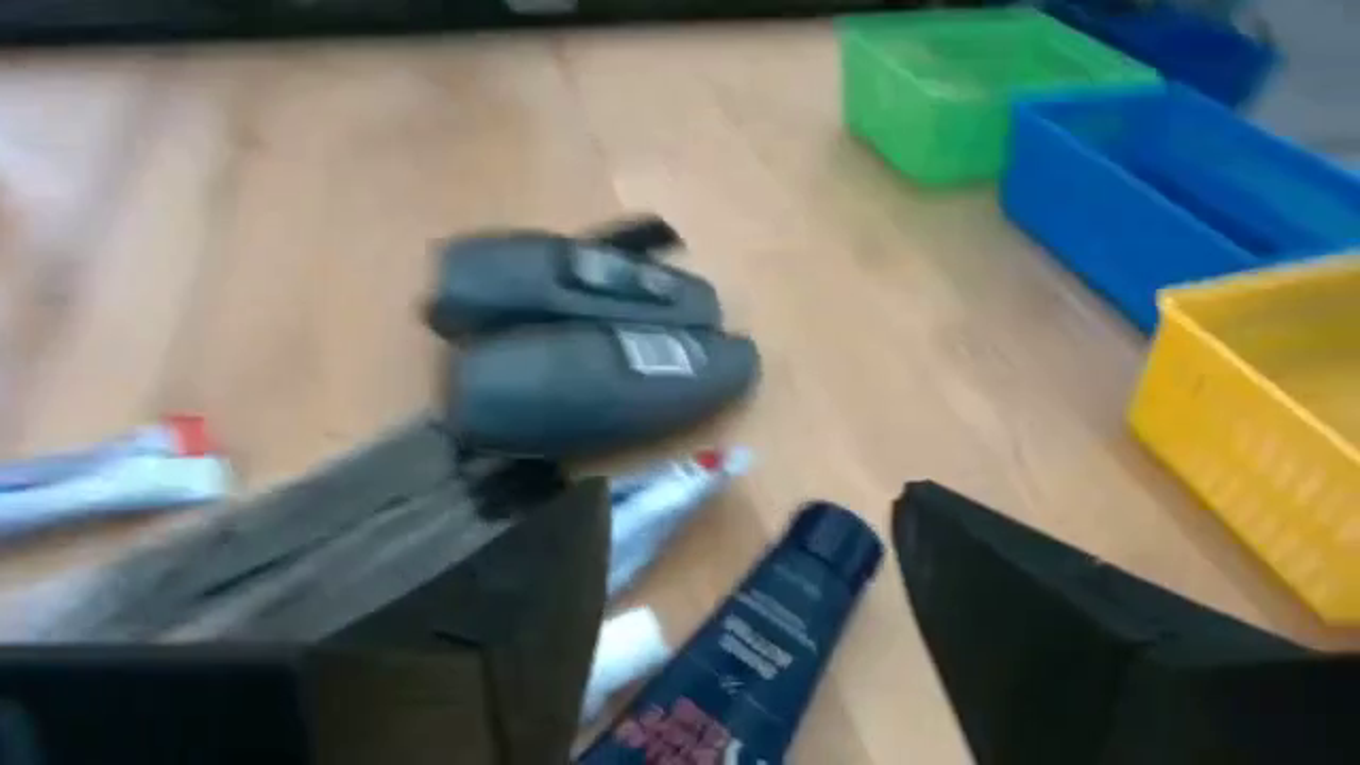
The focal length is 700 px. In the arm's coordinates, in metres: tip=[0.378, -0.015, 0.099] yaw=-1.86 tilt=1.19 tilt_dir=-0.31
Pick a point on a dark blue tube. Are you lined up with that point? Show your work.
Dark blue tube: pixel (742, 625)
Where the gripper would land, going straight down: (711, 729)
Offset right in the picture ≈ 0.009 m
Offset up in the picture ≈ 0.026 m
Picture right, in the arm's axes = (cos(yaw), sin(yaw)) = (cos(-1.86), sin(-1.86)) = (-0.285, -0.958)
Picture up, in the arm's axes = (-sin(yaw), cos(yaw)) = (0.958, -0.285)
Move = offset right × picture right + offset up × picture up = 0.009 × (-0.285, -0.958) + 0.026 × (0.958, -0.285) = (0.022, -0.016) m
Target = tip + move = (0.378, -0.015) + (0.022, -0.016) = (0.400, -0.031) m
Distance to move = √(0.022² + (-0.016)²) = 0.027 m
Lined up (within 0.02 m)? 0.027 ≥ 0.02, so no
